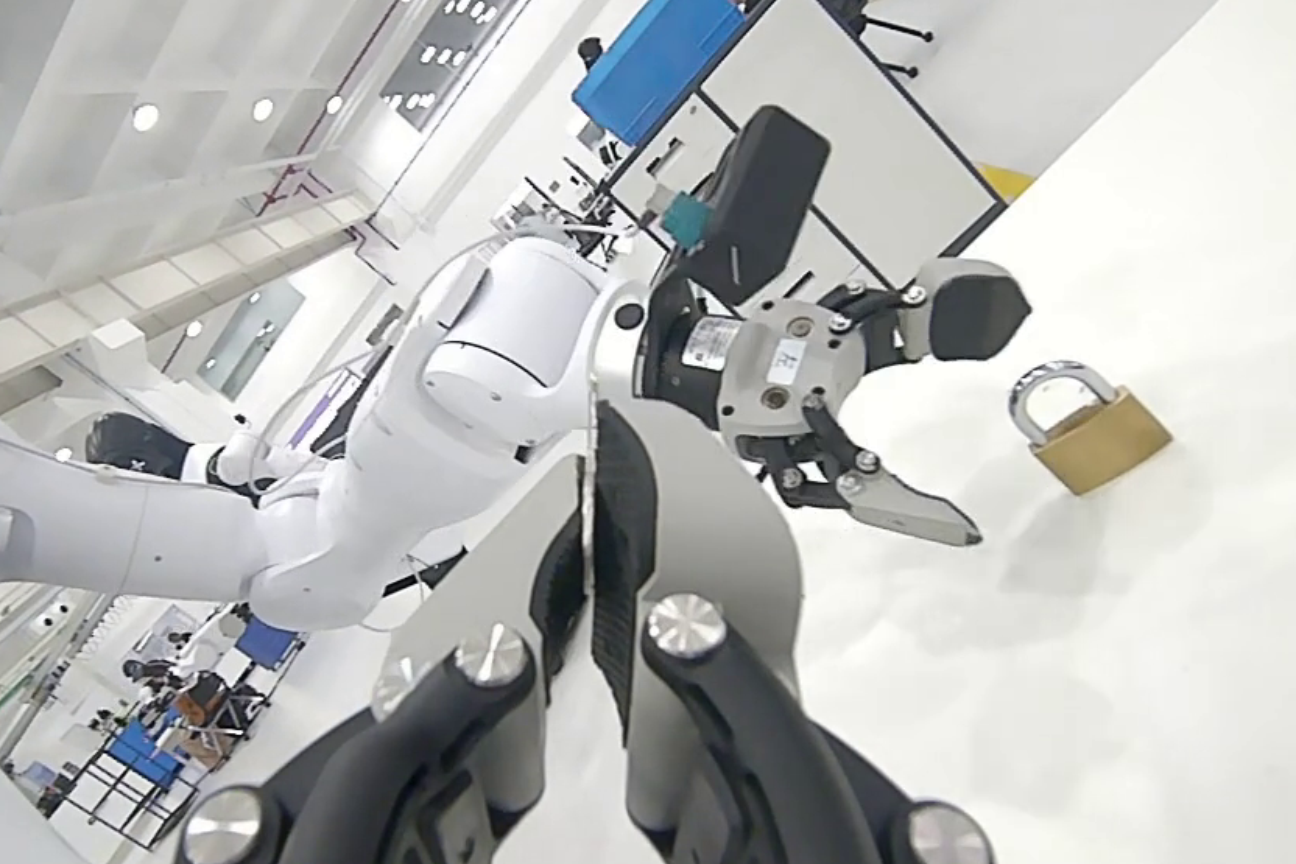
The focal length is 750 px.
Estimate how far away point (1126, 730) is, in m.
0.241
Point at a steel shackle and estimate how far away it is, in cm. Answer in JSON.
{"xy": [1083, 377], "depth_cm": 30.0}
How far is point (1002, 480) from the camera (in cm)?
36.9
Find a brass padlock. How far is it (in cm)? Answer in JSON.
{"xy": [1111, 435], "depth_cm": 30.2}
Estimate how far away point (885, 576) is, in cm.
39.6
